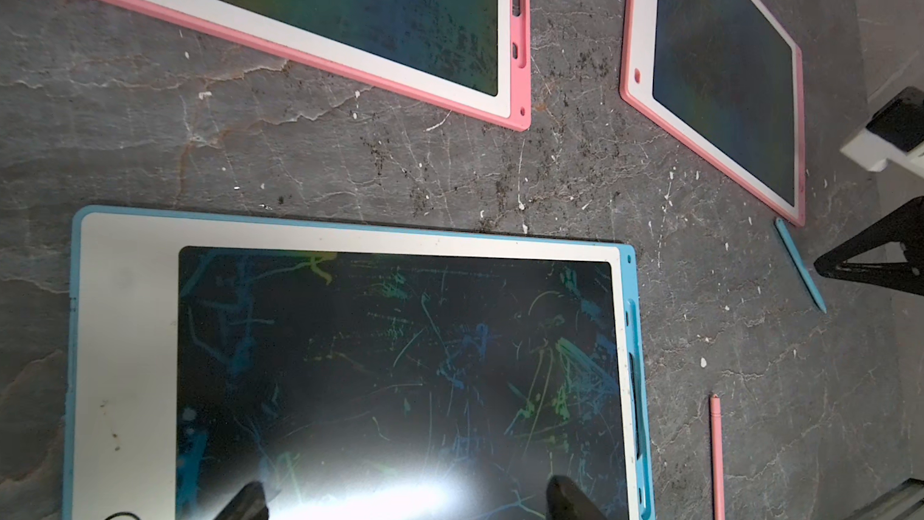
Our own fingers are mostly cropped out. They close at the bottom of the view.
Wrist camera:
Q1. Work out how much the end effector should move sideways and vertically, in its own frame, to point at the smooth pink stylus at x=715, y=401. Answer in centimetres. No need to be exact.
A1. It's 22 centimeters right and 12 centimeters down.

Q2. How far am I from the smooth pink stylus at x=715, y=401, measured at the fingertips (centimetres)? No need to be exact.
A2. It's 30 centimeters.

